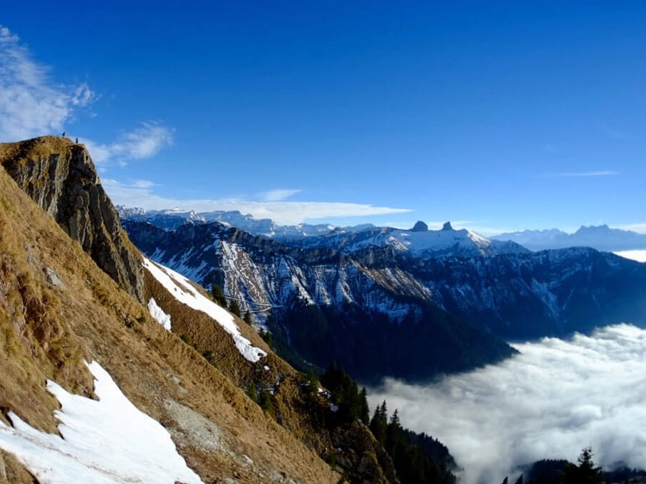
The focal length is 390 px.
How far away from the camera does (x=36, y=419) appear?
52.2 ft

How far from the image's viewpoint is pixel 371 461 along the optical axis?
224ft

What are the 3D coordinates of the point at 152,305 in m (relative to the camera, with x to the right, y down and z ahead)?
(-32.18, 12.01, 72.67)

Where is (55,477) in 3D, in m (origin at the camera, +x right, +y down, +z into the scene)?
(-9.41, 8.25, 13.49)

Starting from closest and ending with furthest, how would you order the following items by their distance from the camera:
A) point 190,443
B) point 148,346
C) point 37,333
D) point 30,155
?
1. point 37,333
2. point 190,443
3. point 148,346
4. point 30,155

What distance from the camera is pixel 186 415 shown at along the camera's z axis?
30.9 m

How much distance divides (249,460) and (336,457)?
3897cm

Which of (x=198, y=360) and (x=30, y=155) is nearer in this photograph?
(x=198, y=360)

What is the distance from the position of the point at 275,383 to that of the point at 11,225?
182 feet

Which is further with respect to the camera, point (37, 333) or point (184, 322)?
point (184, 322)

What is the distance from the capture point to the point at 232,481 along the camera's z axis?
82.0ft

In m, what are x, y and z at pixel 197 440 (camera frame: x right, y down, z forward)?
(-9.14, 14.42, 28.06)

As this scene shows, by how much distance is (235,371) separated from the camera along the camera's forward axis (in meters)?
72.0

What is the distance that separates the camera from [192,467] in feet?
76.8

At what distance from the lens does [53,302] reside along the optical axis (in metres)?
24.9

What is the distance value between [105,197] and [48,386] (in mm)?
55936

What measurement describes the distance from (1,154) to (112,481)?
2384 inches

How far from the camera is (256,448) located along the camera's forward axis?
117ft

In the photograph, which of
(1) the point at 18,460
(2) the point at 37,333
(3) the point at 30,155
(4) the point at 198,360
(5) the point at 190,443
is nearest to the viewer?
(1) the point at 18,460

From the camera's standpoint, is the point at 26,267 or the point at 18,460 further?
the point at 26,267

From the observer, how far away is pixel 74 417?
1909 centimetres

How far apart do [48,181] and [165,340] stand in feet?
117

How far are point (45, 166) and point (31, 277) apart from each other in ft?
150
